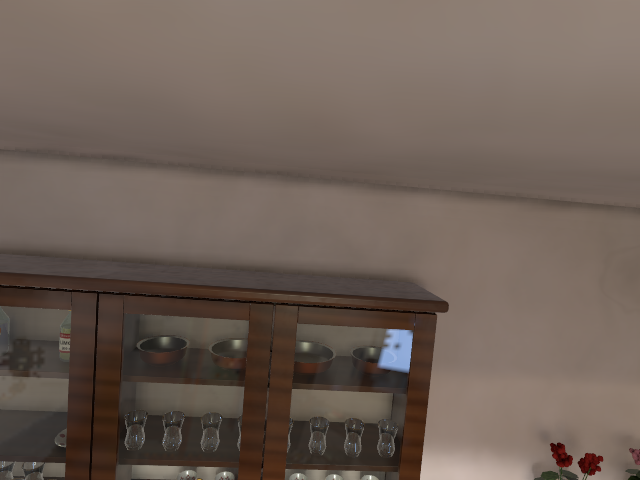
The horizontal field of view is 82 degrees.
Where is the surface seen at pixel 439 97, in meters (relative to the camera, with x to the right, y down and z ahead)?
(0.102, -0.122, 0.314)

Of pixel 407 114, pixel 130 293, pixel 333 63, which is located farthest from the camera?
pixel 130 293

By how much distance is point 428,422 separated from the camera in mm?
1169

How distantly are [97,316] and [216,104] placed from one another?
682mm

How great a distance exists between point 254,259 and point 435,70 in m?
0.893

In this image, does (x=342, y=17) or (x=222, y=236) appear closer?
(x=342, y=17)

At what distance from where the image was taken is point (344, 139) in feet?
1.689

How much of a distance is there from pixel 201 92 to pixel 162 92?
0.144 ft

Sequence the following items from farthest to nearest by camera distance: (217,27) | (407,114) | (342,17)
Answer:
(407,114) > (217,27) > (342,17)

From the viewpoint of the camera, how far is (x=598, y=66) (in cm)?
23.3

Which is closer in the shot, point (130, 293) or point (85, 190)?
point (130, 293)

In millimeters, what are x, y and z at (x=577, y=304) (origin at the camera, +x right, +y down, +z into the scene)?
(829, 208, 1178)

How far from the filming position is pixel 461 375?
3.825 ft

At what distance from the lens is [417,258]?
112.7 centimetres

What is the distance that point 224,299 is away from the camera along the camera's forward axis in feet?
2.860

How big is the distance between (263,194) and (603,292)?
112.9 cm

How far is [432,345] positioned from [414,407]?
162mm

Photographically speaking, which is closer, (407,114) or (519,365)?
(407,114)

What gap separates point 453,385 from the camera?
1.166 metres

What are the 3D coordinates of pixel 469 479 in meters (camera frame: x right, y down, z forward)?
(0.488, 0.782, 1.194)

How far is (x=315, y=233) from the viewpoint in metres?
1.097

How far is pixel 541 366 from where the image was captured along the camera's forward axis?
1.184m

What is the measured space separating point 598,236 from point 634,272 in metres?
0.176
